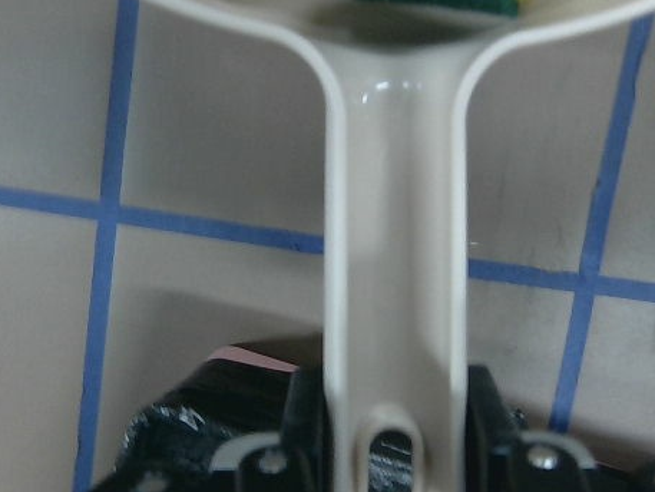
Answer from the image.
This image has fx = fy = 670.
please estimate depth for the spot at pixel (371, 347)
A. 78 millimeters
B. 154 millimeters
B
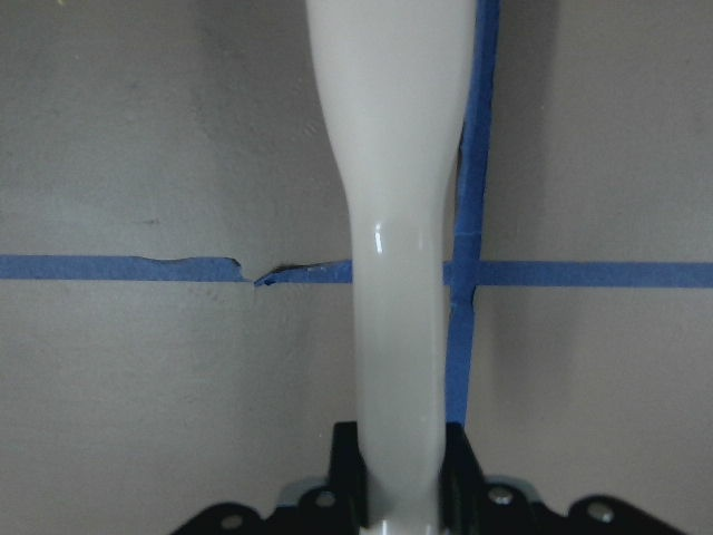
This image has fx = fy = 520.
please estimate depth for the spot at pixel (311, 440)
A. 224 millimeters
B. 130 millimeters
A
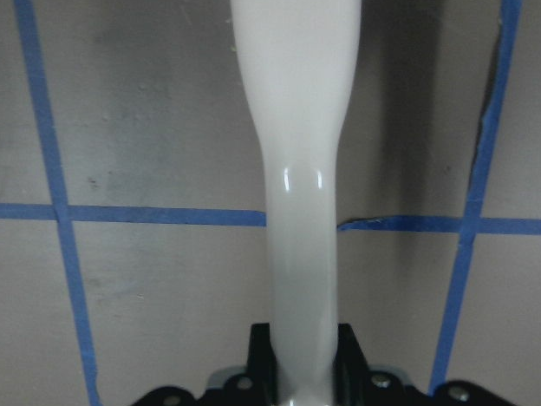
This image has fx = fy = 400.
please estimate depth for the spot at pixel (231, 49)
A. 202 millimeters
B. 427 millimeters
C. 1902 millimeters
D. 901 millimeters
A
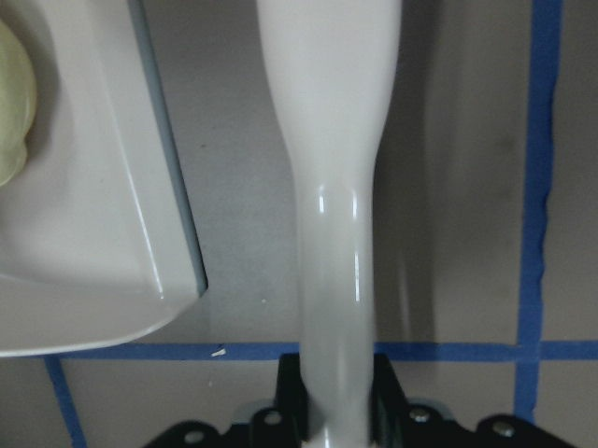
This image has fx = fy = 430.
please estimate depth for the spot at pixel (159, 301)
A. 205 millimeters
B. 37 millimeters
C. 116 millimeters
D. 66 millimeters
A
